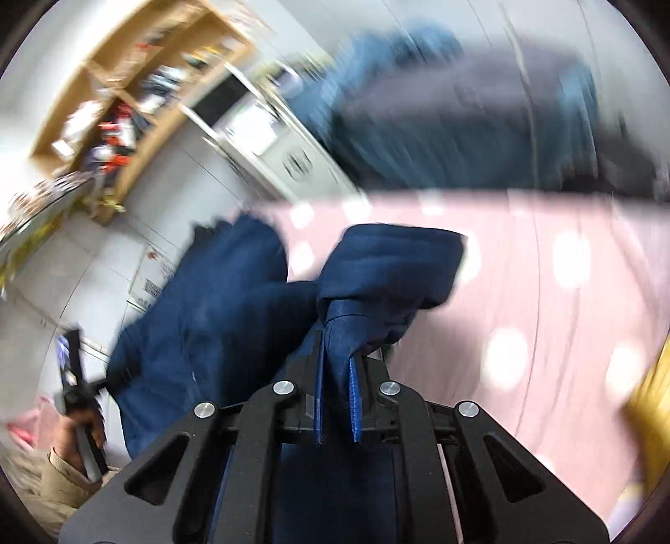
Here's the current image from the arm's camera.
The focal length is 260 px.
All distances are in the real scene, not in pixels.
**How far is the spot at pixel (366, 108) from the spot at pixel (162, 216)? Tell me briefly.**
Straight line: 144.9 cm.

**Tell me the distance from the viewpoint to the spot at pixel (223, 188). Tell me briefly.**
Depth: 159.2 cm.

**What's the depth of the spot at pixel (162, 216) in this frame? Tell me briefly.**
Roughly 147.4 cm.

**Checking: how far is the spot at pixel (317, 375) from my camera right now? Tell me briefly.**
Roughly 8.8 cm from the viewpoint.

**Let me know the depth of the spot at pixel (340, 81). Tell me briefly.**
Close to 113.9 cm.

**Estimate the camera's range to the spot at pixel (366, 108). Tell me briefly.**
Close to 102.4 cm.

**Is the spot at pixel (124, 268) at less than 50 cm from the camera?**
no

